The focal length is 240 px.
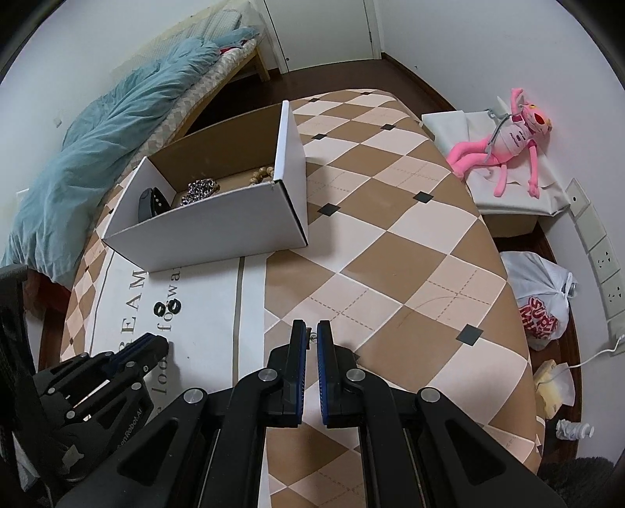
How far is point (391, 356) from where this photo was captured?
13.5 cm

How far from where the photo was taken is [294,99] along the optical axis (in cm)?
127.7

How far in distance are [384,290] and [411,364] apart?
5.3 centimetres

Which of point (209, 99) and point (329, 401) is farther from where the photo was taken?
point (209, 99)

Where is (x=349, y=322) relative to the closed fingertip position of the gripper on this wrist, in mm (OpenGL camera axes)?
(24, 0, -22)

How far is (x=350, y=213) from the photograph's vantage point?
19.2 cm

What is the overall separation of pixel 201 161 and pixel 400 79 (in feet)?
5.58

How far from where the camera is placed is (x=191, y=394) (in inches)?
2.37

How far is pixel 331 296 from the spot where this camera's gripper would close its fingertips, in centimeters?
3.9

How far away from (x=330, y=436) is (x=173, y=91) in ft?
2.95

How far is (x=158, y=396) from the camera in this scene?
15.1cm

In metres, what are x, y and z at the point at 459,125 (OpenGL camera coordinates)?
(0.466, 0.441, -0.556)

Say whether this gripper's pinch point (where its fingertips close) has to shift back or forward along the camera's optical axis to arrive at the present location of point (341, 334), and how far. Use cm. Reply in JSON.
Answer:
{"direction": "forward", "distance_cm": 2.0}

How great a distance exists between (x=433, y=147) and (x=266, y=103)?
1536 millimetres

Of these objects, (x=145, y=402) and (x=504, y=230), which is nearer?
(x=145, y=402)

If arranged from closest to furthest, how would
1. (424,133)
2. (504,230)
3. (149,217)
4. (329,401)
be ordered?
(329,401), (149,217), (424,133), (504,230)

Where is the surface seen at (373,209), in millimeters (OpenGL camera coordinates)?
(51, 46, -189)

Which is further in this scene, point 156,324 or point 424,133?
point 424,133

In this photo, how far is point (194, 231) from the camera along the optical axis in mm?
160

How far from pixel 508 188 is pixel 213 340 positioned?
68.9 cm

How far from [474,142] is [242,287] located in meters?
0.72

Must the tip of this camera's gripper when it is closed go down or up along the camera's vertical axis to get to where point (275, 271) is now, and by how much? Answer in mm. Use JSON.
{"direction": "up", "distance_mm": 32}

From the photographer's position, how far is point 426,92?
1.02 metres

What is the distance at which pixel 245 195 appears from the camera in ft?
0.44

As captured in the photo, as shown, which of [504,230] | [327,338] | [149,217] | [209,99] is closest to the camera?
[327,338]

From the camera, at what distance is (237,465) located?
1.50 inches

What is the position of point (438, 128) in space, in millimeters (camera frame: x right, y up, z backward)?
(388, 419, -574)
